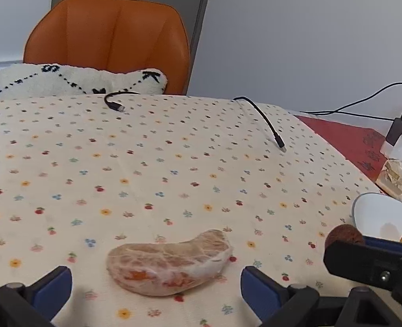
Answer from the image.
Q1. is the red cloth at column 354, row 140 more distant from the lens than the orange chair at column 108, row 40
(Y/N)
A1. N.

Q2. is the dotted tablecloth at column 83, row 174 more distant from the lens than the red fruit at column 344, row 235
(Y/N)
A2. Y.

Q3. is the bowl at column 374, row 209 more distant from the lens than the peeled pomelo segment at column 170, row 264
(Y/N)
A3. Y.

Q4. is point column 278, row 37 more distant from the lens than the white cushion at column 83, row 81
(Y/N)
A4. Y.

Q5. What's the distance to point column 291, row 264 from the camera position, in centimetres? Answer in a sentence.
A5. In this image, the depth of point column 291, row 264 is roughly 22.2 cm.

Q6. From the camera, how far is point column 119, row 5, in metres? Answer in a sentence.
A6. Seen from the camera, point column 119, row 5 lies at a depth of 0.781 m.

